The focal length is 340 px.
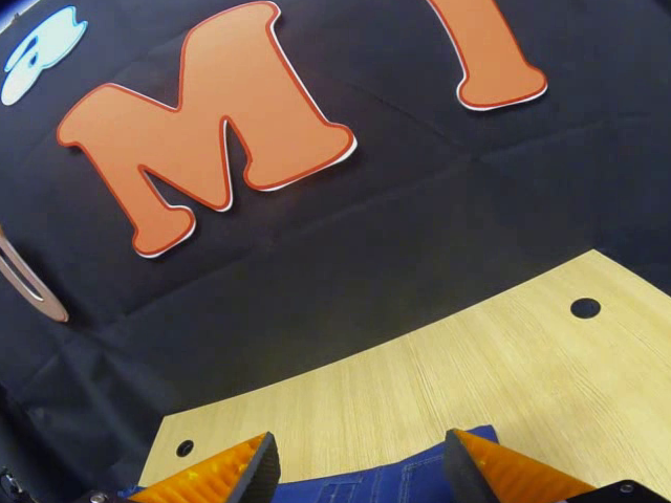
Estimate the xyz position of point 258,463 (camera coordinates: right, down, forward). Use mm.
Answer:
(-33, 95, 106)

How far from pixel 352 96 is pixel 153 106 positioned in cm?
25.3

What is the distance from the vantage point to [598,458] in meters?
0.21

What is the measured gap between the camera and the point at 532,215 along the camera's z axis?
0.50 meters

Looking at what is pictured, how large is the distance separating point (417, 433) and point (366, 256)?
12.04 inches

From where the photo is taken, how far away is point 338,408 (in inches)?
20.19

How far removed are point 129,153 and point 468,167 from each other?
46.6 cm

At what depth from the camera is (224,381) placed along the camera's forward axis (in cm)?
61.7

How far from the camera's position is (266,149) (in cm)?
39.7

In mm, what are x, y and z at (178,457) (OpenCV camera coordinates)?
(-347, 479, 526)

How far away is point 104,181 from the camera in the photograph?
380 mm

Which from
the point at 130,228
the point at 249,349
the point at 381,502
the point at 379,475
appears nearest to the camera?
the point at 381,502

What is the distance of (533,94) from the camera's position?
0.39 metres

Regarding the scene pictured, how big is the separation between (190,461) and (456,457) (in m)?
0.65

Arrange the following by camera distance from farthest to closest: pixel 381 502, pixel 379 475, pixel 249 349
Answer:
pixel 249 349
pixel 379 475
pixel 381 502

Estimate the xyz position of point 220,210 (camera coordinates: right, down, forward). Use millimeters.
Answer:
(-152, -66, 425)

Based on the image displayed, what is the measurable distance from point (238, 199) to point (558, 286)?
58.8 centimetres

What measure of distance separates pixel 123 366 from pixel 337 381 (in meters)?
0.45

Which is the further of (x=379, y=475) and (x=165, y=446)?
(x=165, y=446)

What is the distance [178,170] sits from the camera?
39.2 cm

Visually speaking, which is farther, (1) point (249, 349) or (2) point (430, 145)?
(1) point (249, 349)

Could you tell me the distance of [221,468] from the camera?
97 millimetres
